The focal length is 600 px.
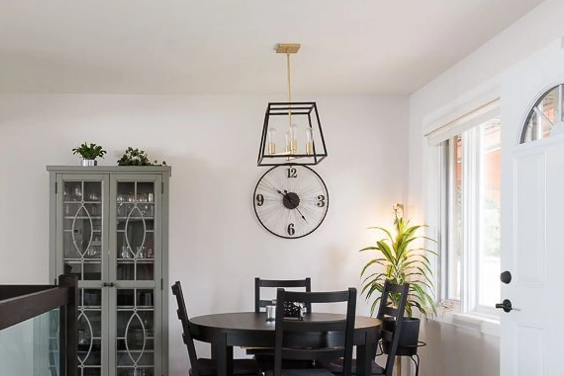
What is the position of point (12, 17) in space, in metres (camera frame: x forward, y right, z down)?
(3.25, -1.47, -0.93)

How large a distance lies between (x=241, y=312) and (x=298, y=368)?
2.60ft

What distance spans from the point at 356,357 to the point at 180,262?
196cm

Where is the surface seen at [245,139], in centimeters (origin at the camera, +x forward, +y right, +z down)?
(502, -31, -39)

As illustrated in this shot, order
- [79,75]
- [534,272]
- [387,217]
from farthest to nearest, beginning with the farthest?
1. [387,217]
2. [79,75]
3. [534,272]

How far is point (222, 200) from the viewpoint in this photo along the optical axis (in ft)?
16.2

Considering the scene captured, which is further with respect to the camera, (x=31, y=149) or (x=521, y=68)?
(x=31, y=149)

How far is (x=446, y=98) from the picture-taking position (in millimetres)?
4577

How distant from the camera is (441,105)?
4.64m

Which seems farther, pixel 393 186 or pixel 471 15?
pixel 393 186

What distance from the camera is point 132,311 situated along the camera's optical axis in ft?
14.3

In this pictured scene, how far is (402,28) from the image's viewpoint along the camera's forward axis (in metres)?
3.67

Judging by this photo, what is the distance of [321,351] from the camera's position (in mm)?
3036

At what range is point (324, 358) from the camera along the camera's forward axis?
3.28 meters

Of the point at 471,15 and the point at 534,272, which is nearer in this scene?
the point at 534,272

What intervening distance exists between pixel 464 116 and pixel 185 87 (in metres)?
2.02

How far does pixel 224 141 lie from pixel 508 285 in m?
2.57

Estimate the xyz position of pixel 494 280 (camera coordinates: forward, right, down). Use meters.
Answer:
(4.01, 1.33, 0.60)

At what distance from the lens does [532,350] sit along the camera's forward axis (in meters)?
2.96

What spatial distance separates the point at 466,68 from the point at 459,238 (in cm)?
116

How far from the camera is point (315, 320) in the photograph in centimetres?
344

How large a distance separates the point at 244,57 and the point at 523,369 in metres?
2.46

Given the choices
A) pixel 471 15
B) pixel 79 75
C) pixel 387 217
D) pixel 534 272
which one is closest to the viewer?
pixel 534 272
